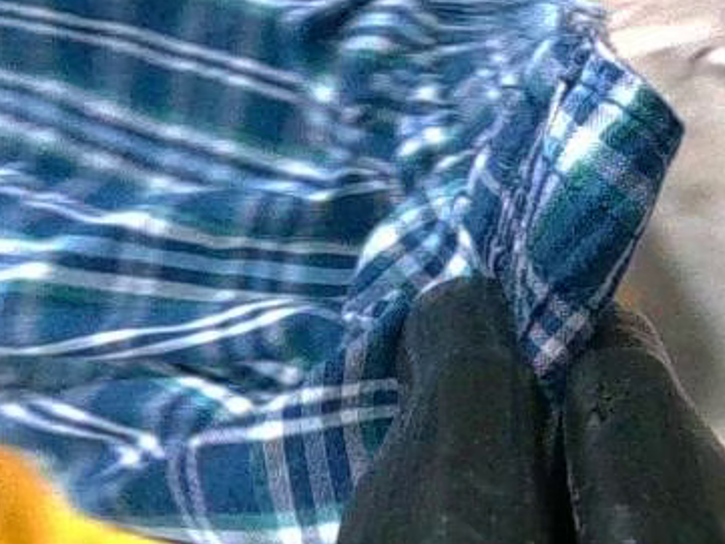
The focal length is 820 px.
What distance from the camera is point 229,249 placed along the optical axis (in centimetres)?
13.4

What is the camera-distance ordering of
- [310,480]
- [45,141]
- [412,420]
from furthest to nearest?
[45,141], [310,480], [412,420]

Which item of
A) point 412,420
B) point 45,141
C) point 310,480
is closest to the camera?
point 412,420

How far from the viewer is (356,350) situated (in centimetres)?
10.6

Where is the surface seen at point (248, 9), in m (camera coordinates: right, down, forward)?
(-0.020, -0.047, 0.151)

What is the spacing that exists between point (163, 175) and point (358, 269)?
4.4 centimetres

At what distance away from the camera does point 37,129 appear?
0.492ft

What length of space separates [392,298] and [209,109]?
0.194ft

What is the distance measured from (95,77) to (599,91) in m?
0.10

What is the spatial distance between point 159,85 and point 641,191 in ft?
0.32

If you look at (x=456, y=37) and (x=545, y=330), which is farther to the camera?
(x=456, y=37)

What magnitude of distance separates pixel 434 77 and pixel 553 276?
7.5 cm

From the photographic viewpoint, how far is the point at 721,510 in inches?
2.25

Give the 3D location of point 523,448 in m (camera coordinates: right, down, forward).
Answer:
(0.013, 0.014, 0.063)

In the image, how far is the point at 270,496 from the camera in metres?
0.11

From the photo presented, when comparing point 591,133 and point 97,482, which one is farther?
point 97,482

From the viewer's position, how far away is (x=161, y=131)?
5.83 inches

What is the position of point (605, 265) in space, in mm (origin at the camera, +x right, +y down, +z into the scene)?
(24, -1, 78)

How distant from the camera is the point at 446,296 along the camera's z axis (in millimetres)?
81

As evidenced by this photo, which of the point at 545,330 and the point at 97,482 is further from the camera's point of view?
the point at 97,482

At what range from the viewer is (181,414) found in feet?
0.40

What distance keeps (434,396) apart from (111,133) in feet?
0.33

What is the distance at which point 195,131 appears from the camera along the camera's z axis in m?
0.15
